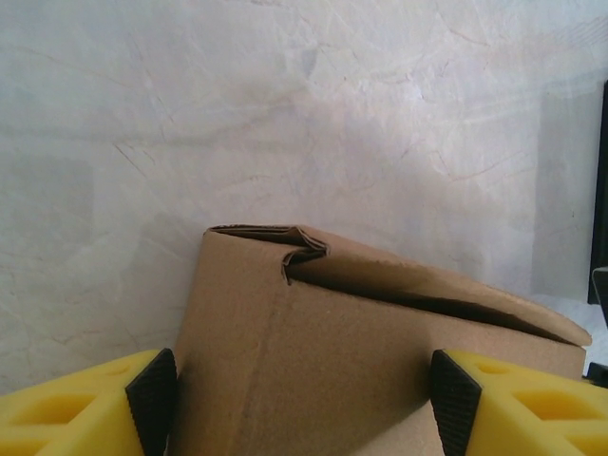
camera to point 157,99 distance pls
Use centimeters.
Roughly 9.9cm.

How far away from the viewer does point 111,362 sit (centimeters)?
8.1cm or so.

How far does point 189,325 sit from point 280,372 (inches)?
approx 1.5in

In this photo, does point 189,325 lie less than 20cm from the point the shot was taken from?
yes

